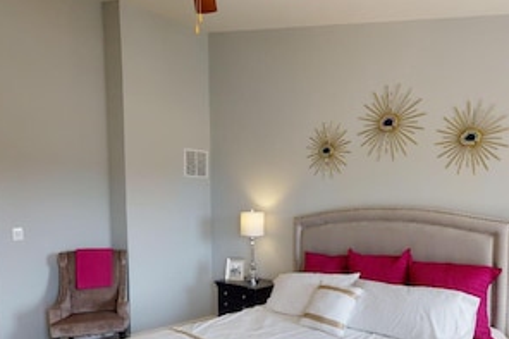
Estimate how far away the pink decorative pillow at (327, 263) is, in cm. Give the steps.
Edge pixels: (302, 261), (347, 264)
Actual size: about 37.8 cm
Size in the image = sqrt((347 - 302)^2 + (264 - 261)^2) = 45 px
Focal length: about 470 px
Distance from the camera = focal length * actual size / size in the image = 470 * 37.8 / 45 = 394.8 cm
